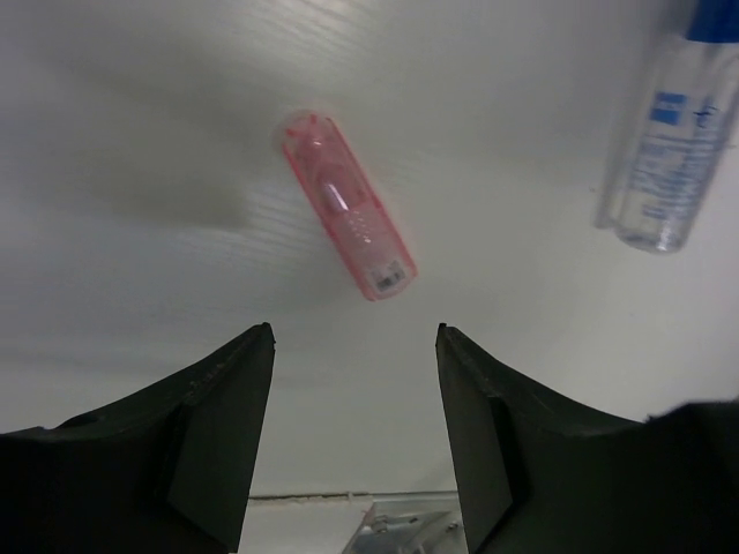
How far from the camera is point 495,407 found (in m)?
0.079

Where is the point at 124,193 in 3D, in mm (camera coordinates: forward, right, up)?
(153, -85, 29)

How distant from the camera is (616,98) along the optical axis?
7.57 inches

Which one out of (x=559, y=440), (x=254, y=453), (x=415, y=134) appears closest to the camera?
(x=559, y=440)

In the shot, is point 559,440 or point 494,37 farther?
point 494,37

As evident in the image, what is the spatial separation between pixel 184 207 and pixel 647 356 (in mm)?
313

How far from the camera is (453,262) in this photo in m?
0.214

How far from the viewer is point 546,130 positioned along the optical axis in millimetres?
191

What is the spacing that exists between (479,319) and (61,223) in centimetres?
18.9

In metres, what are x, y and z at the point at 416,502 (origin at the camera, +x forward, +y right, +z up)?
(0.323, 0.030, -0.161)

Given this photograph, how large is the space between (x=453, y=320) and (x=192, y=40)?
167 mm

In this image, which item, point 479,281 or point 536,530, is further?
point 479,281

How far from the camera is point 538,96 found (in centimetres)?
18.1

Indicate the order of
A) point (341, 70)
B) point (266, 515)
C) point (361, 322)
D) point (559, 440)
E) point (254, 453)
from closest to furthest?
point (559, 440), point (254, 453), point (341, 70), point (361, 322), point (266, 515)

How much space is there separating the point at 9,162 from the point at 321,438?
0.624 feet

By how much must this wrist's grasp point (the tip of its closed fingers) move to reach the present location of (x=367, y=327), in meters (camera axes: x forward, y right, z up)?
(0.070, 0.004, -0.006)

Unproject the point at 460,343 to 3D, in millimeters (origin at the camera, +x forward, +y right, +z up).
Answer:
(123, 23, -18)

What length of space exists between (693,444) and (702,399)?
441 mm

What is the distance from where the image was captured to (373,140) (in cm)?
17.0

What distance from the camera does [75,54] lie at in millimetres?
128

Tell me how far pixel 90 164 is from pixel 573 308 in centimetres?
24.3

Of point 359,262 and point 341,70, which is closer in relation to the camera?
point 341,70

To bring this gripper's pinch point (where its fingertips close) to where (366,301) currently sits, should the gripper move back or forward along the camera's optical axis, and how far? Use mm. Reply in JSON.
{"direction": "forward", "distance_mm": 62}

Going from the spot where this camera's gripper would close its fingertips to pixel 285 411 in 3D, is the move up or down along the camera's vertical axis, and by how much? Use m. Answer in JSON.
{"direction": "down", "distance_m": 0.051}

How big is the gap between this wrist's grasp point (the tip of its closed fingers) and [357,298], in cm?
5.9

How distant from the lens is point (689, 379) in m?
0.356

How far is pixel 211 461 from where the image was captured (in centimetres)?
9.2
